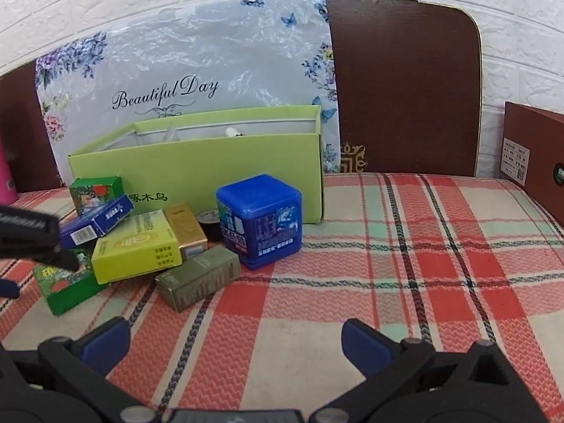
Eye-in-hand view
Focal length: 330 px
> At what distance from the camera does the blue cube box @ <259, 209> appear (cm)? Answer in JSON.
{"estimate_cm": 24.5}
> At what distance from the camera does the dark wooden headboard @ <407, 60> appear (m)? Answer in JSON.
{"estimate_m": 0.336}
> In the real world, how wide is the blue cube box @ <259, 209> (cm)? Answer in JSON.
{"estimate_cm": 6.8}
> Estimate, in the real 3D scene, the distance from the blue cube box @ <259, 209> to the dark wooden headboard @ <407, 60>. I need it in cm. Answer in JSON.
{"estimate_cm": 30.3}
